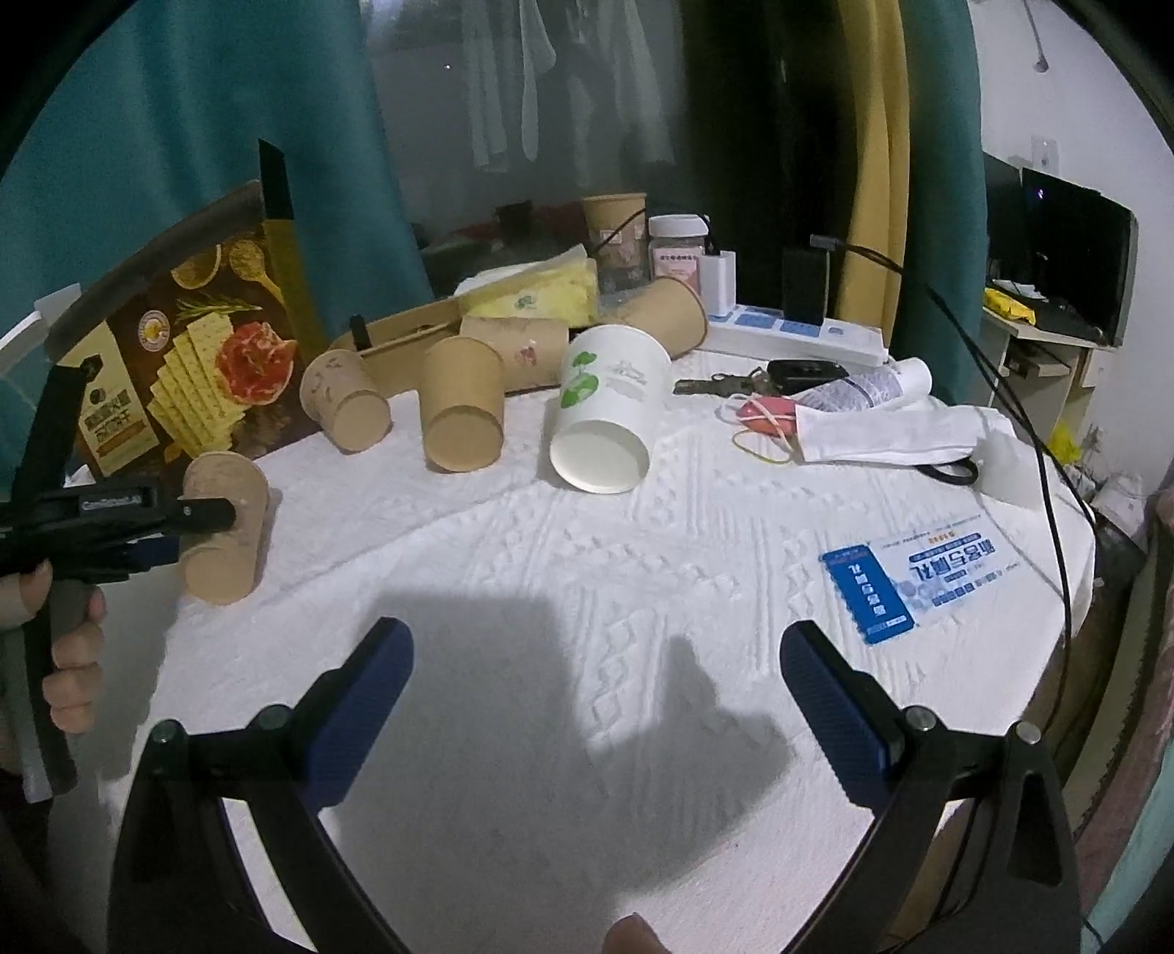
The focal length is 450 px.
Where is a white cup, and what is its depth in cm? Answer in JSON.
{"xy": [617, 372], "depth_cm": 23.8}
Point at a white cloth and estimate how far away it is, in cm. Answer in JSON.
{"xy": [596, 743], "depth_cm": 14.6}
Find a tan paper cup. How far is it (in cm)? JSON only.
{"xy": [462, 376], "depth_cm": 27.8}
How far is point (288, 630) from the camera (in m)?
0.197
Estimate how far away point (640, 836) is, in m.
0.117
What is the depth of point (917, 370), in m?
0.268
